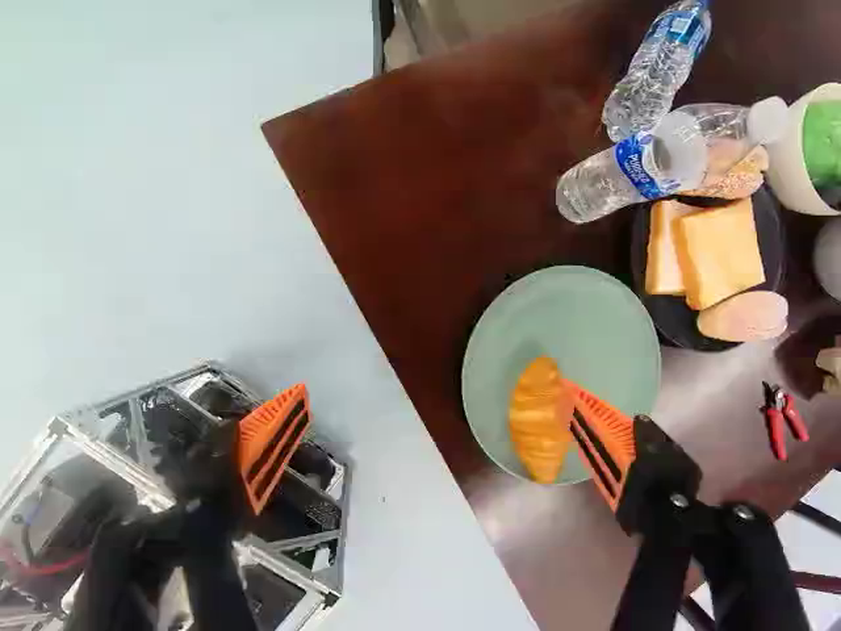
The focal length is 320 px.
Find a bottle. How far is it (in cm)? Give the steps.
Pixel: (640, 99)
Opposite edges: (635, 55), (682, 83)
Apparent size = √((682 - 635)² + (83 - 55)²) = 55 px
Real size ≈ 6.1 cm
Distance from the camera = focal length × real size / apparent size = 320 × 6.1 / 55 = 35.5 cm
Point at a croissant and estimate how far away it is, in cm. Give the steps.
Pixel: (542, 404)
Opposite edges: (538, 481), (543, 356)
Apparent size = √((543 - 538)² + (481 - 356)²) = 125 px
Real size ≈ 14.1 cm
Distance from the camera = focal length × real size / apparent size = 320 × 14.1 / 125 = 36.1 cm
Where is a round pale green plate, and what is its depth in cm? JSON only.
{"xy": [570, 314], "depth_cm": 38.0}
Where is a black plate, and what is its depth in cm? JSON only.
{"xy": [673, 318], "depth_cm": 40.7}
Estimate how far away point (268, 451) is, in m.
0.138
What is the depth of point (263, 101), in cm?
97.3
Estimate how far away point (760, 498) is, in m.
0.467
